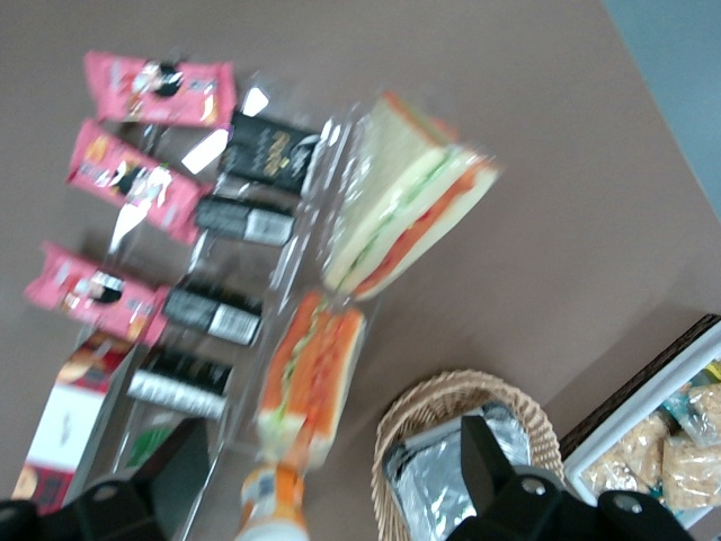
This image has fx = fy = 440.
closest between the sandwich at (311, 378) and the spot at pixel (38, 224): the sandwich at (311, 378)
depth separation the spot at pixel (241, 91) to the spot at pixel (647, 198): 10 cm
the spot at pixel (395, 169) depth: 25 cm
